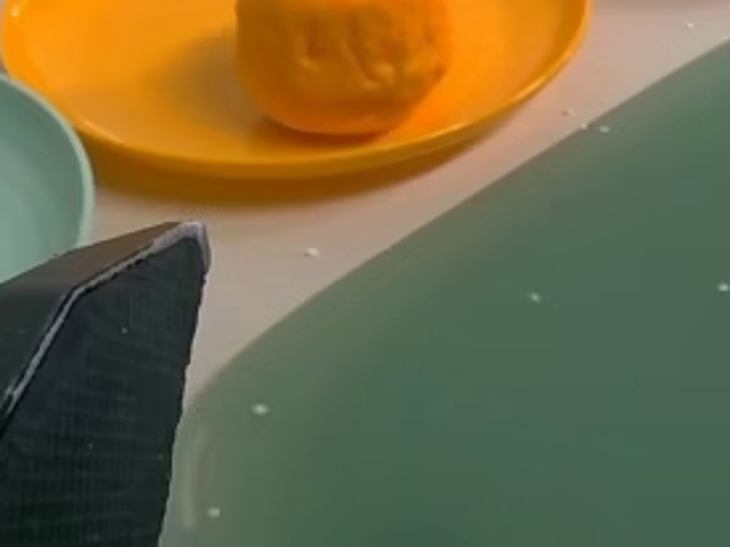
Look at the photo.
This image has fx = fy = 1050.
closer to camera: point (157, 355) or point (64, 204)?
Pretty sure it's point (157, 355).

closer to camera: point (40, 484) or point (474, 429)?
Pretty sure it's point (40, 484).

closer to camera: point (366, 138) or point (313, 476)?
Pretty sure it's point (313, 476).

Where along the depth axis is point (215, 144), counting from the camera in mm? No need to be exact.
About 314 mm.

